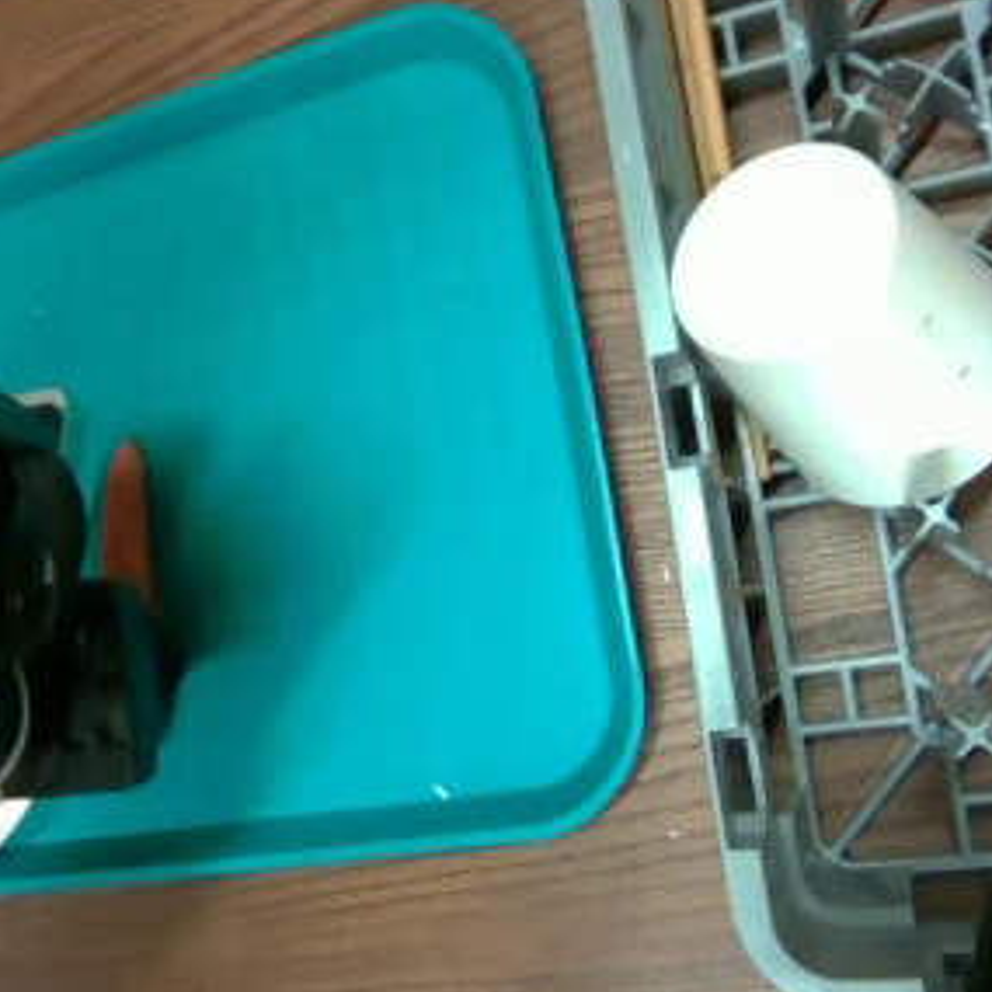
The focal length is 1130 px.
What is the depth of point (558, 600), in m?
0.395
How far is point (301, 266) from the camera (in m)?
0.440
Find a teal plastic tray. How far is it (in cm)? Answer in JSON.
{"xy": [259, 262], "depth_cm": 44.7}
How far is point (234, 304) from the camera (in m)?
0.449
